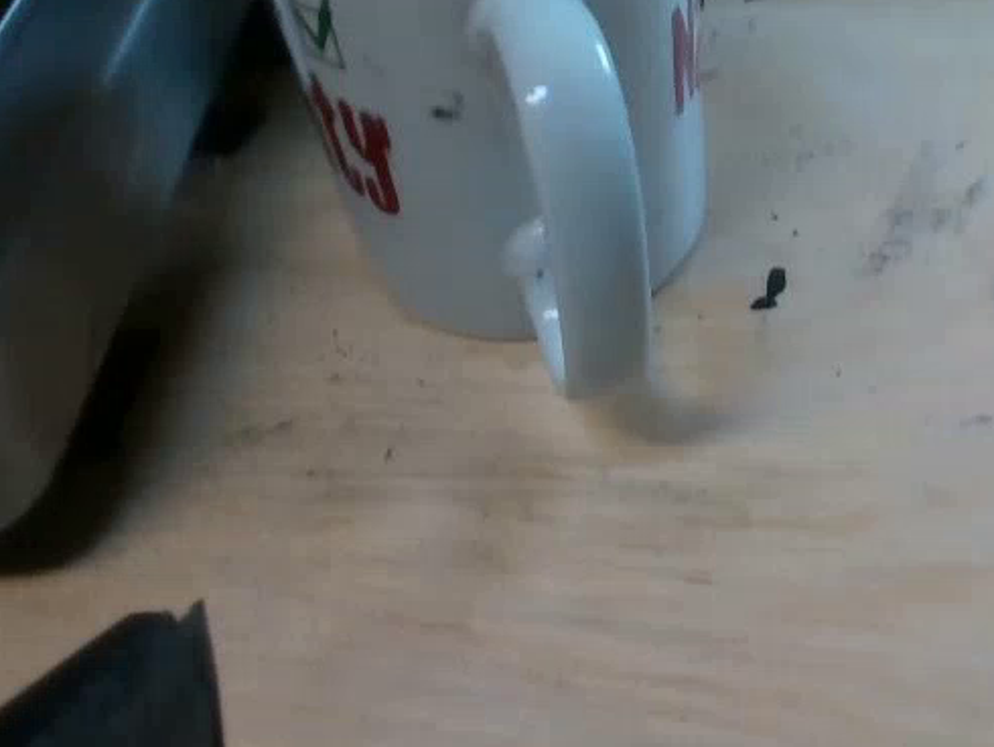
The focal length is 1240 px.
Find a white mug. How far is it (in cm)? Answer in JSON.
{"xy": [489, 41], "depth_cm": 20.3}
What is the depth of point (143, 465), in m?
0.252
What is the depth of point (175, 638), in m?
0.102
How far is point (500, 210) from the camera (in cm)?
23.5
